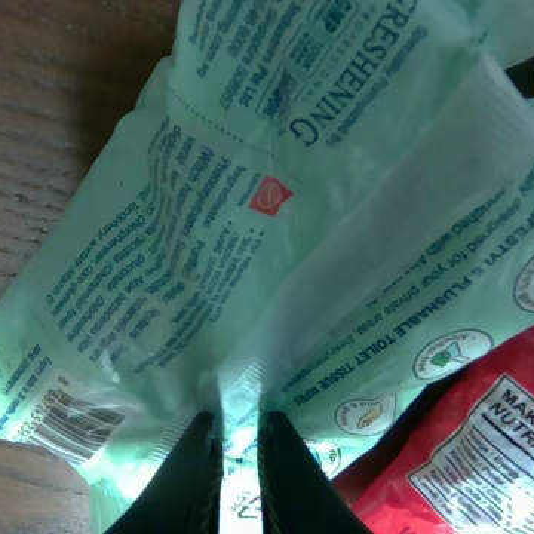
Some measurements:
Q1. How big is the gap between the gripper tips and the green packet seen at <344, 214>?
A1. The fingertips are 0.050 meters from the green packet seen at <344, 214>.

